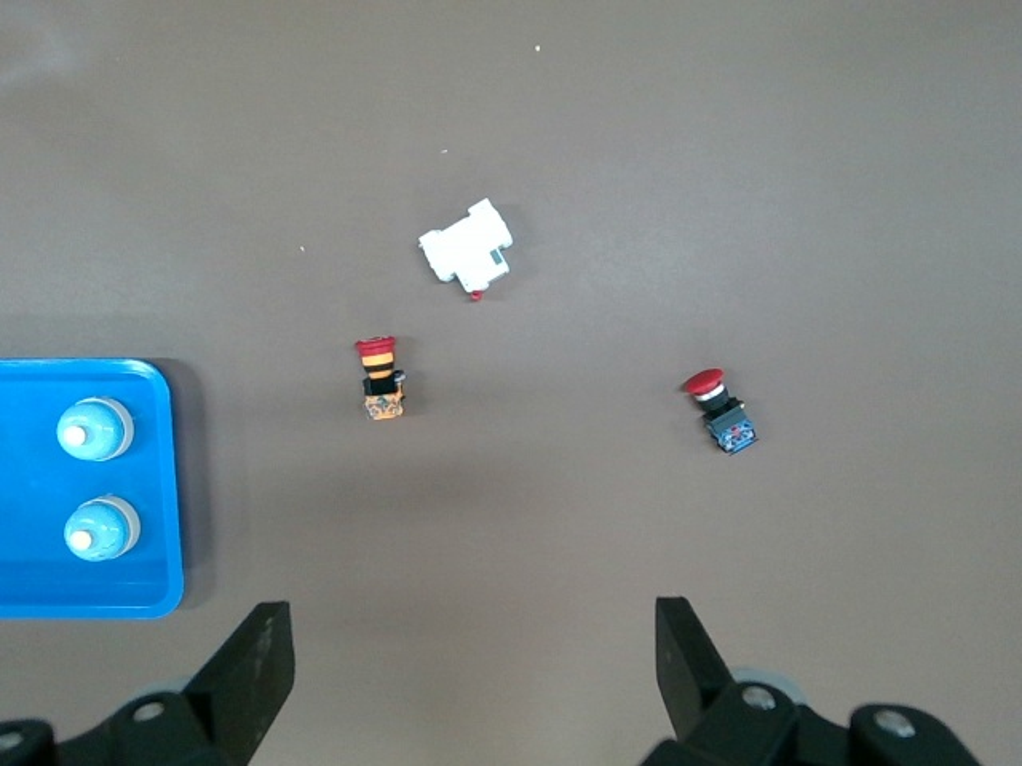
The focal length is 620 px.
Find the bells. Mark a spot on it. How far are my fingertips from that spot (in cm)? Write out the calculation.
Where the fingertips would meet: pixel (474, 610), depth ≈ 16.4 cm
Bells: pixel (95, 428), depth ≈ 58.7 cm
Forward = object depth − fingertip depth = 58.7 − 16.4 = 42.3 cm
Right of the fingertips ≈ -39.2 cm
Down from the fingertips ≈ -1.9 cm
Straight-line distance = √(forward² + right² + down²) = √(42.3² + (-39.2)² + (-1.9)²) = 57.7 cm
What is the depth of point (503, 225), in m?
0.561
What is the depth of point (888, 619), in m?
0.626
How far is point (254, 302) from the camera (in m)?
0.607
